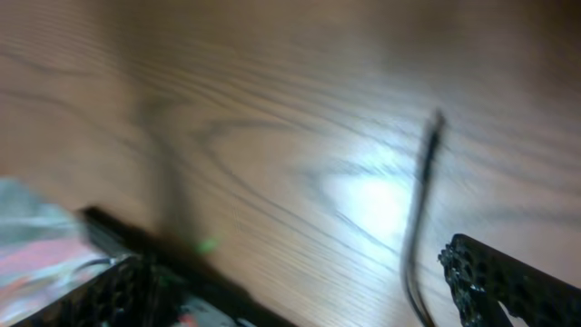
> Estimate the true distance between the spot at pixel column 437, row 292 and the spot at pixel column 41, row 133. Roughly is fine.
57 cm
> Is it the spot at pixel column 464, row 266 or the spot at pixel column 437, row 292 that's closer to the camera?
the spot at pixel column 464, row 266
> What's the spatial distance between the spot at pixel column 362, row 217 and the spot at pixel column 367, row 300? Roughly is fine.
7 cm
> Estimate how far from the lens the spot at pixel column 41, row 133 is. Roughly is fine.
46 cm
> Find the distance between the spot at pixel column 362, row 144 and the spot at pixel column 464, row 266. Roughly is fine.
12 cm
